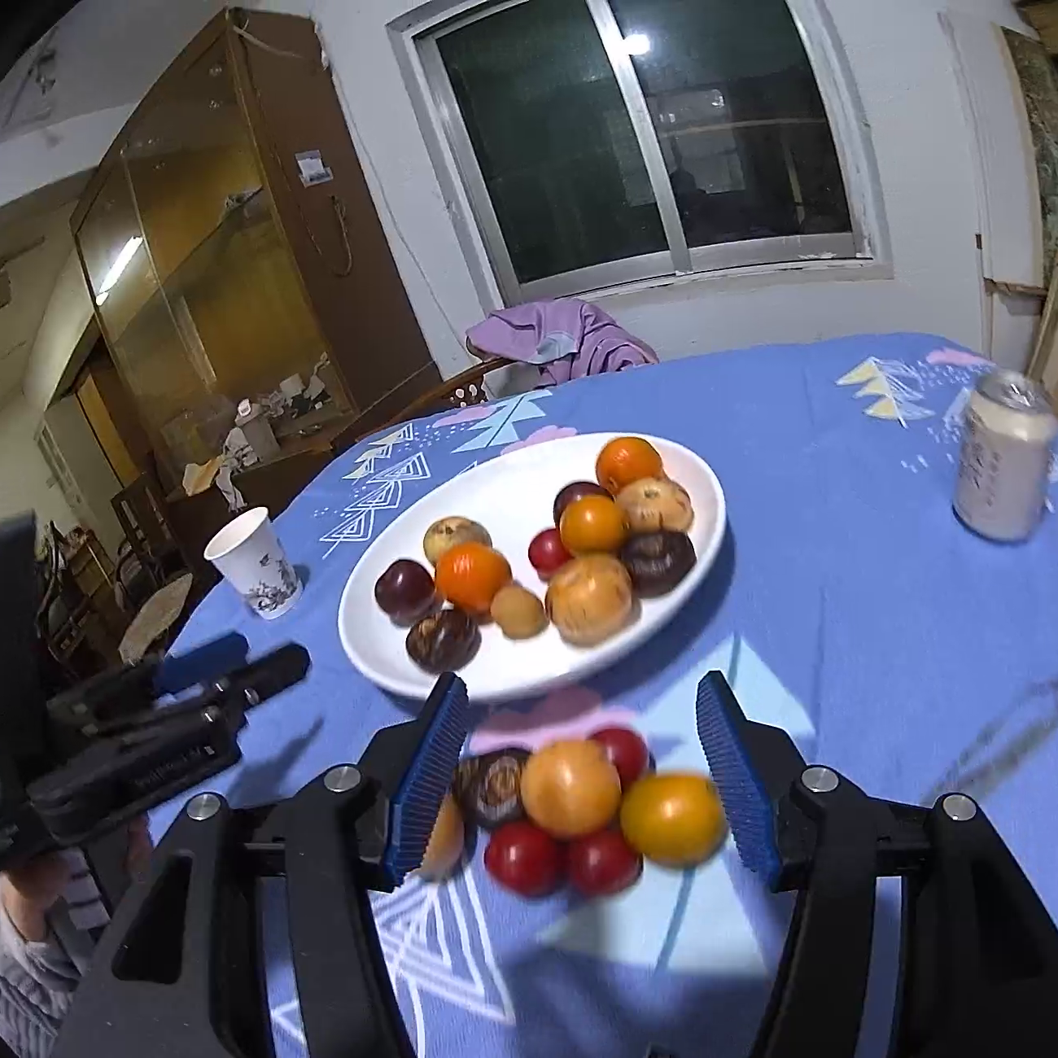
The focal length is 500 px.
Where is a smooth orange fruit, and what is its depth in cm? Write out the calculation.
Position in the image: (623, 461)
Opposite edges: (596, 473), (655, 450)
Size in pixels = √((655 − 596)² + (473 − 450)²) = 63 px
Real size ≈ 4.3 cm
Depth = focal length × real size ÷ size in pixels = 500 × 4.3 ÷ 63 = 34.1 cm
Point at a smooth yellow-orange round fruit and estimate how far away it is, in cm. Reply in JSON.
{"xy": [673, 820], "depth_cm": 15.2}
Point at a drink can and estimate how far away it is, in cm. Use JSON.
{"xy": [1012, 472], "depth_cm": 19.9}
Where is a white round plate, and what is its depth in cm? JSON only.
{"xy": [506, 494], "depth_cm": 40.7}
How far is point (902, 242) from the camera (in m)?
0.924
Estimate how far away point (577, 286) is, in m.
1.379
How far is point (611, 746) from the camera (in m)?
0.189
